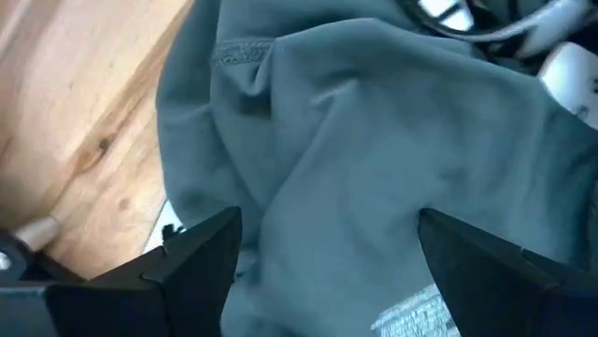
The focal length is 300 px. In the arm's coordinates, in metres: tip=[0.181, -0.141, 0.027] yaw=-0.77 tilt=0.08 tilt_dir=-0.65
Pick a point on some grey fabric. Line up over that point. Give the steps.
Grey fabric: at (355, 160)
Where the gripper would land: (327, 218)
Offset right in the image ≈ 0.011 m
Offset up in the image ≈ 0.022 m
Image right, in the arm's axes = (cos(yaw), sin(yaw)) = (cos(-0.77), sin(-0.77)) = (0.718, -0.696)
Image up, in the arm's axes = (-sin(yaw), cos(yaw)) = (0.696, 0.718)
Move = offset right · image right + offset up · image up = 0.011 · (0.718, -0.696) + 0.022 · (0.696, 0.718) = (0.023, 0.008) m
Goal = tip + move = (0.181, -0.141) + (0.023, 0.008) = (0.204, -0.133) m
Length of the move = √(0.023² + 0.008²) = 0.024 m
Lined up already (within 0.02 m)? 0.024 ≥ 0.02, so no
